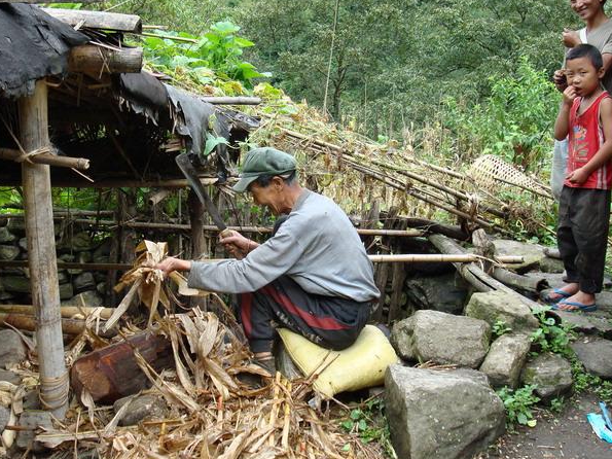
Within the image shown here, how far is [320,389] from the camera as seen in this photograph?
318cm

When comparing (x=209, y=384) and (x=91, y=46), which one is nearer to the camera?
(x=91, y=46)

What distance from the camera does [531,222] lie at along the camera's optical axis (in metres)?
6.10

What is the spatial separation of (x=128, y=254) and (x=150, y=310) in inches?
106

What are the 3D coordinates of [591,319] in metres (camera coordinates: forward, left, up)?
(3.81, -1.91, -0.60)

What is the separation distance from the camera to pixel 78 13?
2.63 metres

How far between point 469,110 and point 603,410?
30.7 ft

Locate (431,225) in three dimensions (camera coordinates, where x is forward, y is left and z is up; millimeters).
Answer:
(5757, -1281, 37)

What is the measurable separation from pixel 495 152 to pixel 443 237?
352cm

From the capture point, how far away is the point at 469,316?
3806mm

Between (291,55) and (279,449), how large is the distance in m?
14.6

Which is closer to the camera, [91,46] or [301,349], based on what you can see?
[91,46]

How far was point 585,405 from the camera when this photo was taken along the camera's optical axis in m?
3.23

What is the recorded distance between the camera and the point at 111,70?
8.71ft

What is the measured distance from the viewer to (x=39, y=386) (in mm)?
3196

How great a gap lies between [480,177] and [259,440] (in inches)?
197

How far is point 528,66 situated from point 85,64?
361 inches

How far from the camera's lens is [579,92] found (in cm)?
354

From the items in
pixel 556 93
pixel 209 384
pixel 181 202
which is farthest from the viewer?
pixel 556 93

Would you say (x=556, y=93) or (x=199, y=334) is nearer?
(x=199, y=334)

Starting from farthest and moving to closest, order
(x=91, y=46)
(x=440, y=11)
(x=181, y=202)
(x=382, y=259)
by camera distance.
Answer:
(x=440, y=11) → (x=181, y=202) → (x=382, y=259) → (x=91, y=46)

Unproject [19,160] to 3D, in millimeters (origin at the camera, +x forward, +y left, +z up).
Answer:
(2805, 1479, 358)

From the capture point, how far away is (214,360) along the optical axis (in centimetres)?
329
